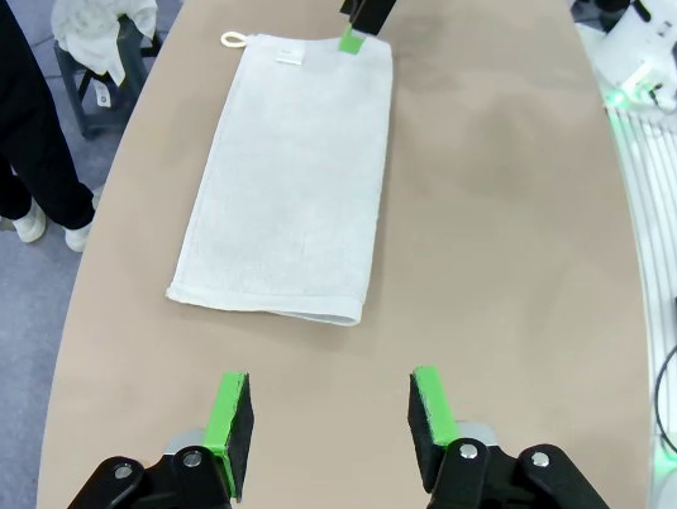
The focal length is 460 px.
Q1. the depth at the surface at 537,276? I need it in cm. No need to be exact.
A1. 44 cm.

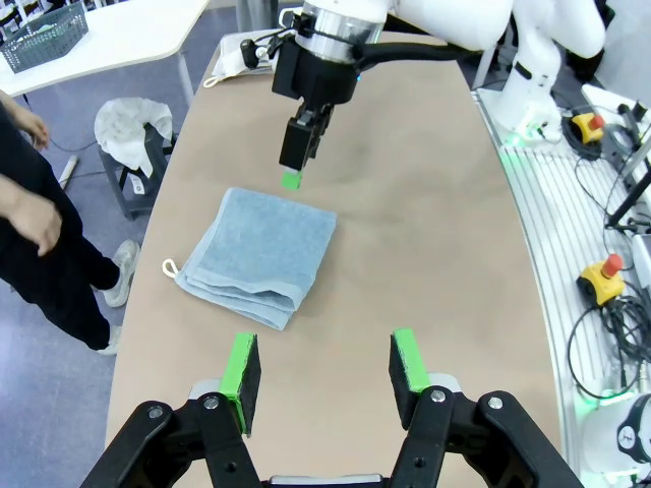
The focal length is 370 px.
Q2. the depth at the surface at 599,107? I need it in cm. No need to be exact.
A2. 88 cm.

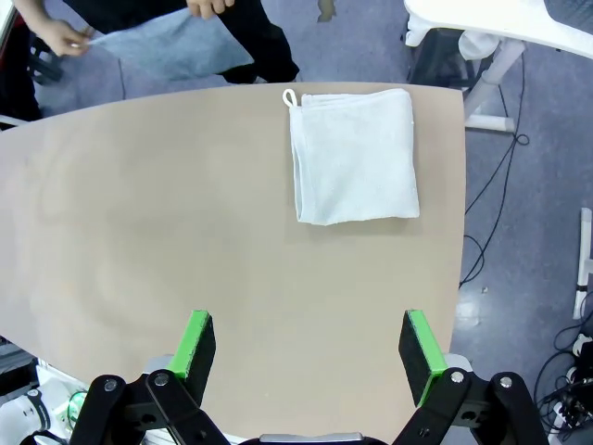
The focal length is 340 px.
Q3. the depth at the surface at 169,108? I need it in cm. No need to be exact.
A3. 53 cm.

